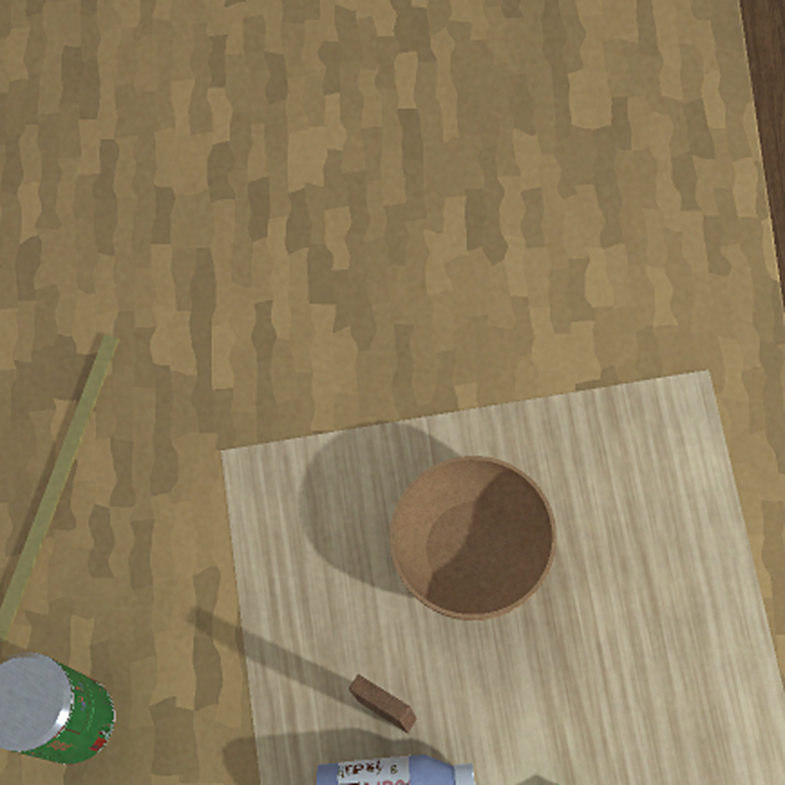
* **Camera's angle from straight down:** 19°
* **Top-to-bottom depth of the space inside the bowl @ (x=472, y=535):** 4.1 cm
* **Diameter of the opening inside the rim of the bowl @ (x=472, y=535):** 11.7 cm
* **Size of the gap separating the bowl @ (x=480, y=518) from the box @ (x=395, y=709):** 7.0 cm
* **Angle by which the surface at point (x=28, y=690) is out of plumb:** 90°
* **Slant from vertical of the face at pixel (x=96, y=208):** 90°
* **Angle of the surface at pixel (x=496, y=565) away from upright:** 90°
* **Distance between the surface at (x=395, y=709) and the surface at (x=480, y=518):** 18.2 cm
